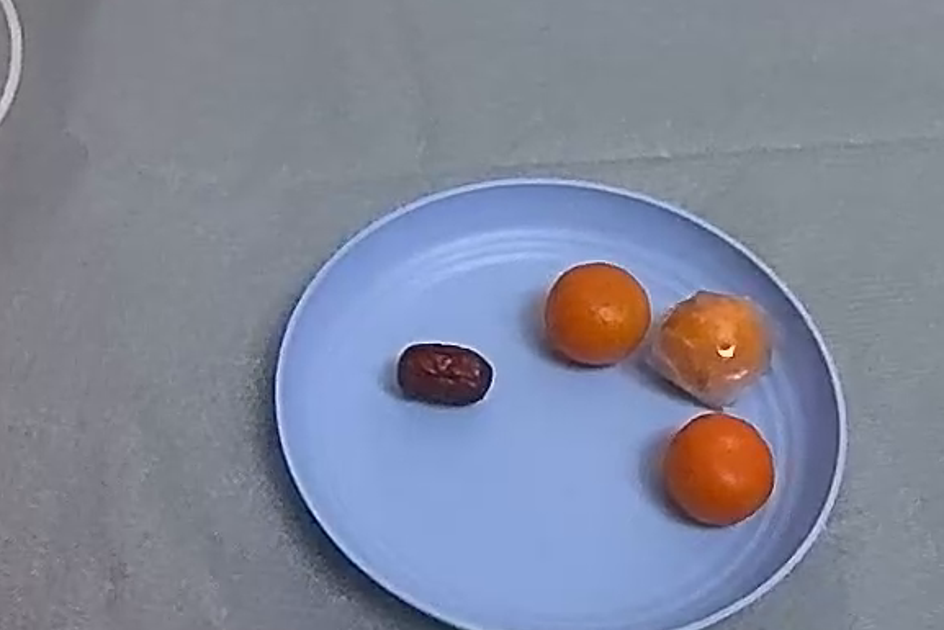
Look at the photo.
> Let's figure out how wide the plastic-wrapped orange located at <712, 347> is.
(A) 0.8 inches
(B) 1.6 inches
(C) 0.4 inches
B
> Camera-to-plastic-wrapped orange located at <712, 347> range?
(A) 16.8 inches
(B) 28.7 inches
A
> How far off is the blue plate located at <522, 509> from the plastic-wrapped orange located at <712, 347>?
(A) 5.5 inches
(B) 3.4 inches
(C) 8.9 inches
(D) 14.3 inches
B
